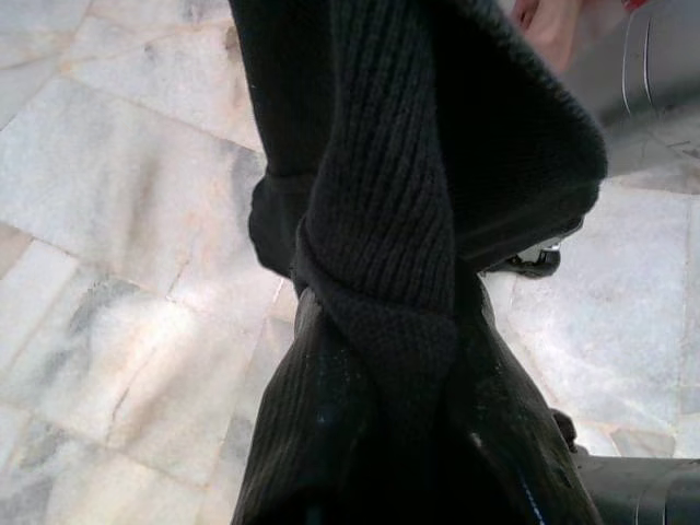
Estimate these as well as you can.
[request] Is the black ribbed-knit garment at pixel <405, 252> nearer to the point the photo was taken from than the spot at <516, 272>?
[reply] Yes
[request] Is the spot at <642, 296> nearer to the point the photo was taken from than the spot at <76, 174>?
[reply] Yes
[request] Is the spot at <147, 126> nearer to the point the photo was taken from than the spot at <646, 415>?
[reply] No
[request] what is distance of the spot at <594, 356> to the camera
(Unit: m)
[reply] About 0.716 m
